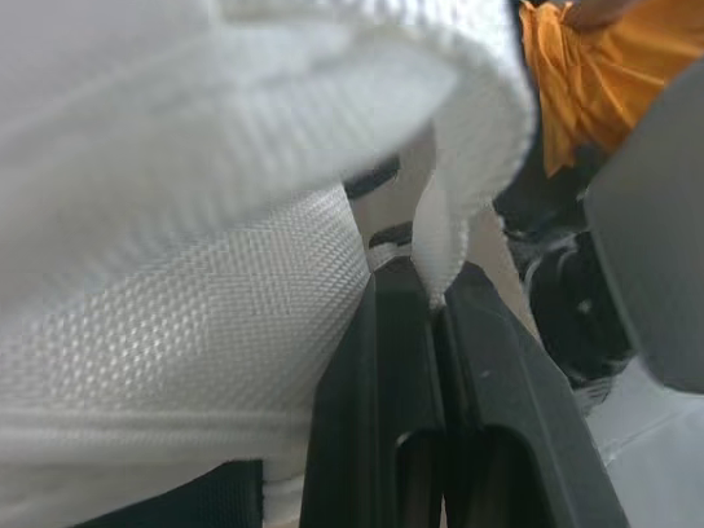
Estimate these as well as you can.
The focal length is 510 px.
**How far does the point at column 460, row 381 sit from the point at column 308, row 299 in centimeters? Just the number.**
3.0

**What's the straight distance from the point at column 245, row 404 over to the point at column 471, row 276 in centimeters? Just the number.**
3.8

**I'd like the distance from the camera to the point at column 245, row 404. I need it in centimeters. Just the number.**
7.5

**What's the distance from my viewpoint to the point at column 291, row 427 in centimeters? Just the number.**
7.7

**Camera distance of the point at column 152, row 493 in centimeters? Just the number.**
7.5

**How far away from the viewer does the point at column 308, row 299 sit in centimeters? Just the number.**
8.2

